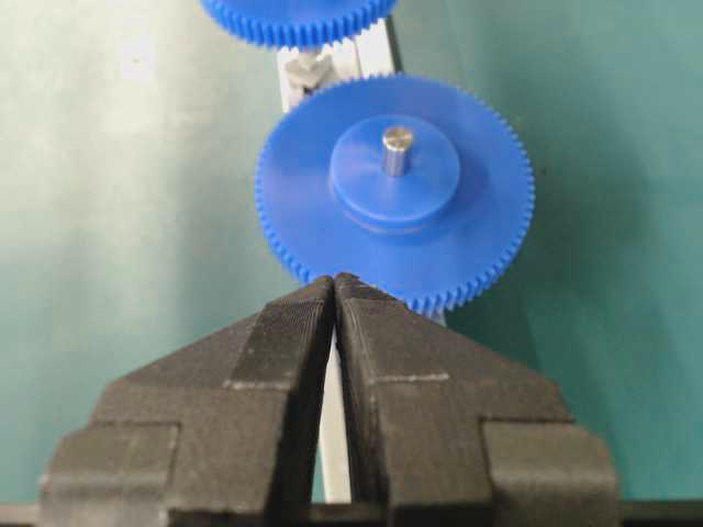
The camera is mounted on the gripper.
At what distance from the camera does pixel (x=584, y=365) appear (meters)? 0.323 m
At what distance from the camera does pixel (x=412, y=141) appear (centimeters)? 27.9 cm
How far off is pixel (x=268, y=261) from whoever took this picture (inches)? 13.6 in
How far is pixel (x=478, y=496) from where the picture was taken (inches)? 2.6 in
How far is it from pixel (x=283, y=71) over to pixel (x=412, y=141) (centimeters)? 12.4 cm
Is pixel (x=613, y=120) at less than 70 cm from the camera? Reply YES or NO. YES
